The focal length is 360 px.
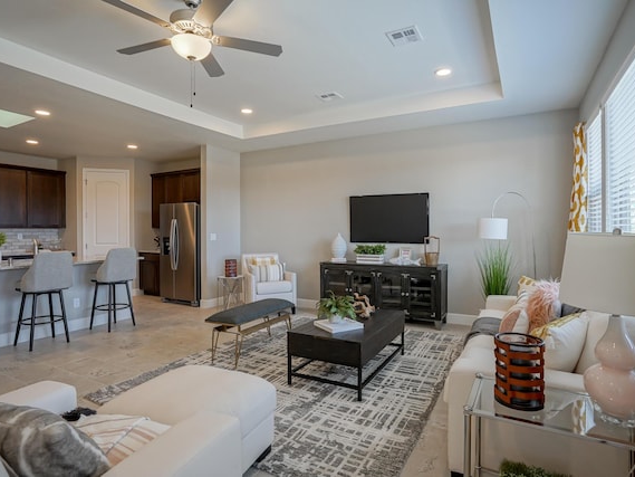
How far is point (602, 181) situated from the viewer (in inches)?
116

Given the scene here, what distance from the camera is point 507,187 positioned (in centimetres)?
450

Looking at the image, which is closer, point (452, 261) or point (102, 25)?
point (102, 25)

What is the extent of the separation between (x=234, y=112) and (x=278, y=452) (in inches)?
166

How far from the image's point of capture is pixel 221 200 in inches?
248

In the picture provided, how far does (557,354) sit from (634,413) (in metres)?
0.44

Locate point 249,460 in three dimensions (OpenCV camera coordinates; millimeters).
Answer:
(-340, 1115, 1822)

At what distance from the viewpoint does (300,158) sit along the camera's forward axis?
19.8 feet

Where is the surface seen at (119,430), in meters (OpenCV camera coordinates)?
(-0.73, 0.71, 1.37)

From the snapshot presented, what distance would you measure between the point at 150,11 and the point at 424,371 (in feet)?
11.9

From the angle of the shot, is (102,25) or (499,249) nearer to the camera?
(102,25)

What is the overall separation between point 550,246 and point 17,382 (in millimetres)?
5602

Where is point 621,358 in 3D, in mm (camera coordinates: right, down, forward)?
(1107, 435, 1277)

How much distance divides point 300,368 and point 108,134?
4.64 metres

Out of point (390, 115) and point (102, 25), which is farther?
point (390, 115)

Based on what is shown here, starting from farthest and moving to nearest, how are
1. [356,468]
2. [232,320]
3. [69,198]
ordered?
1. [69,198]
2. [232,320]
3. [356,468]

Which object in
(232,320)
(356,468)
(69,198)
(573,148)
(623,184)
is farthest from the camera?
(69,198)

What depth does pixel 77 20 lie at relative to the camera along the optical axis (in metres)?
2.79

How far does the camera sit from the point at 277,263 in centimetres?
574

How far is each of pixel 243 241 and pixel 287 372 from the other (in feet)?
12.9

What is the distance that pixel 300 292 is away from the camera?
6.11 meters

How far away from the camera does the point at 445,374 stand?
3.08 meters

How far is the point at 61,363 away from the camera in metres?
3.53
